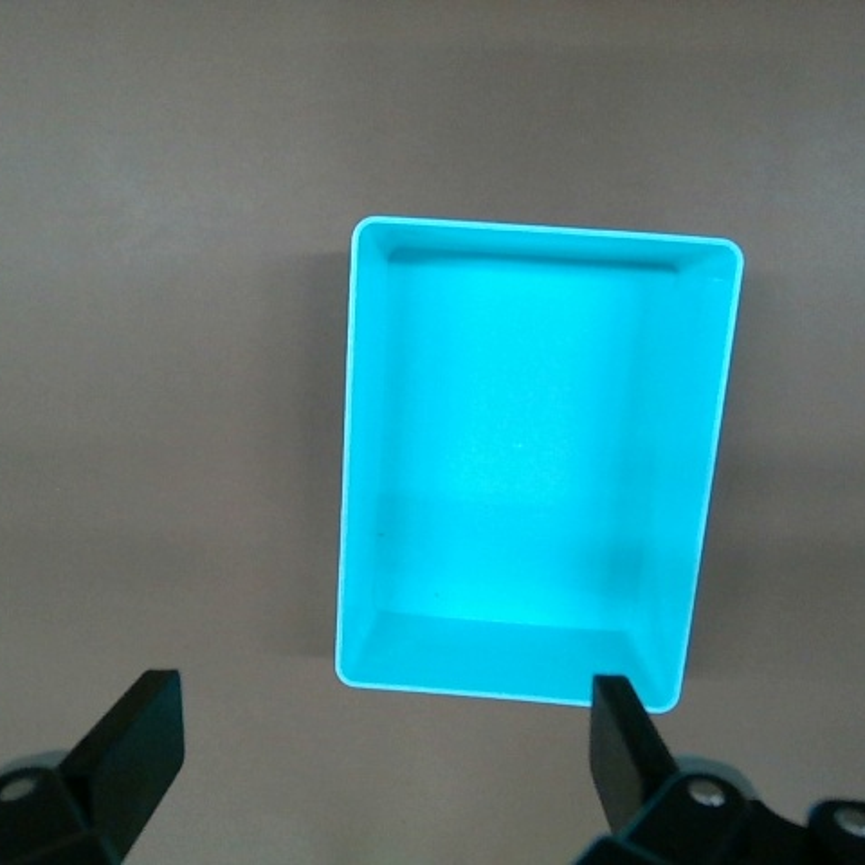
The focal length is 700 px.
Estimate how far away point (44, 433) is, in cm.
57.5
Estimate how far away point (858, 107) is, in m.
0.496
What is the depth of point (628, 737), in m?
0.121
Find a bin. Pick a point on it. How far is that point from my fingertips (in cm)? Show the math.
Where the fingertips would meet: pixel (392, 689), depth ≈ 16.4 cm
Bin: pixel (534, 469), depth ≈ 55.4 cm
Forward = object depth − fingertip depth = 55.4 − 16.4 = 39.0 cm
Right of the fingertips ≈ 8.6 cm
Down from the fingertips ≈ -3.3 cm
Distance = √(forward² + right² + down²) = √(39.0² + 8.6² + (-3.3)²) = 40.1 cm
